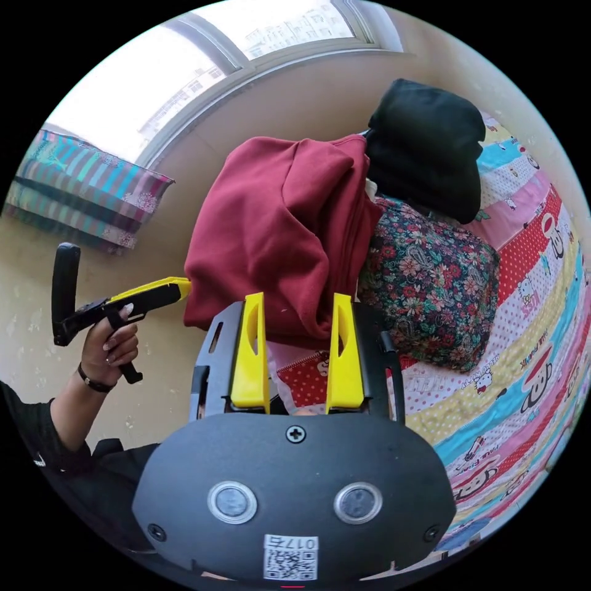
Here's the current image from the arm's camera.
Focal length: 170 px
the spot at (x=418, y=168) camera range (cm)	25.6
